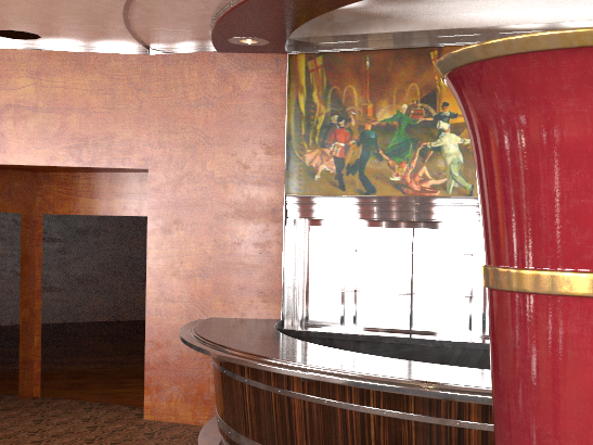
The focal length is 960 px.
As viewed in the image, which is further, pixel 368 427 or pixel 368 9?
pixel 368 9

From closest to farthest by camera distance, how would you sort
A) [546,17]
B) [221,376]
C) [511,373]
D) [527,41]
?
[527,41], [511,373], [221,376], [546,17]

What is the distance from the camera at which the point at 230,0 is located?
7427mm

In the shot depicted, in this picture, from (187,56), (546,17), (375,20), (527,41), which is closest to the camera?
(527,41)

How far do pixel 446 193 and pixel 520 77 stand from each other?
7744 mm

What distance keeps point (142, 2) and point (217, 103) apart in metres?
1.74

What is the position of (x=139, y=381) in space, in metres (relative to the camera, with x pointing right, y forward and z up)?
(-1.98, 12.23, -2.01)

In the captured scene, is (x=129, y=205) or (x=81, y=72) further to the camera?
(x=129, y=205)

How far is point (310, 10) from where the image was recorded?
735 centimetres

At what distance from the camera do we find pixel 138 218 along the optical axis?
813 inches

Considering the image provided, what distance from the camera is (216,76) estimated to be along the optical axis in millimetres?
9221

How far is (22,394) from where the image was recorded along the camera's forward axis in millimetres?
10563

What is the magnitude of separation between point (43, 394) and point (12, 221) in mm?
8630

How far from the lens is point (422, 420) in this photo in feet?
18.1

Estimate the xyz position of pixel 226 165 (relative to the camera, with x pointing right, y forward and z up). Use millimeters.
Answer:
(-659, 9203, 533)

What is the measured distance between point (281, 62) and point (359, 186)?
4.59ft

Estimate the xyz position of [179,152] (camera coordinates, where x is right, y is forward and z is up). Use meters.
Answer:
(-1.12, 9.39, 0.67)

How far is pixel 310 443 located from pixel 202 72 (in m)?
4.33

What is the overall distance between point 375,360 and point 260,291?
3081 mm

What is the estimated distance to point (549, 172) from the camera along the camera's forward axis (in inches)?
32.3

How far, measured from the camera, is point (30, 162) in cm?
954

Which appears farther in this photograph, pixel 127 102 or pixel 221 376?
pixel 127 102

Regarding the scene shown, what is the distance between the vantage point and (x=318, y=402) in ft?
20.0
